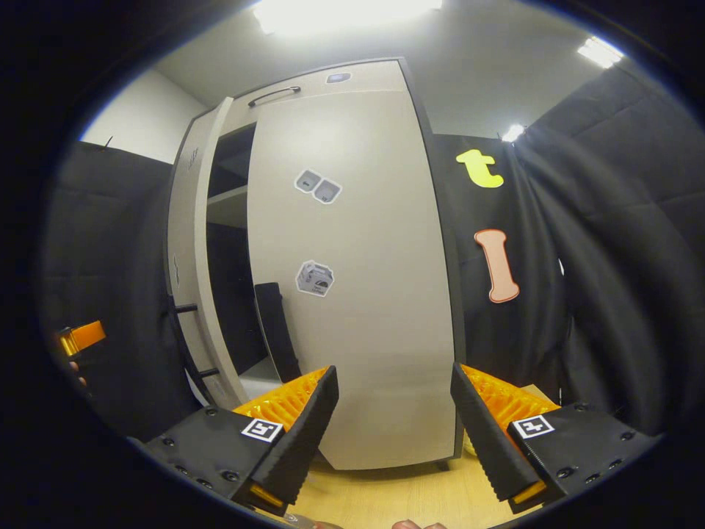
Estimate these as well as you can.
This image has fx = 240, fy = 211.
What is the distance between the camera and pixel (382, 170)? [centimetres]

29.0

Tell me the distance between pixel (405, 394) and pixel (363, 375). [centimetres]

7.0

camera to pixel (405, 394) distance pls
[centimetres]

28.8

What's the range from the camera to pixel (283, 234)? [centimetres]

31.5

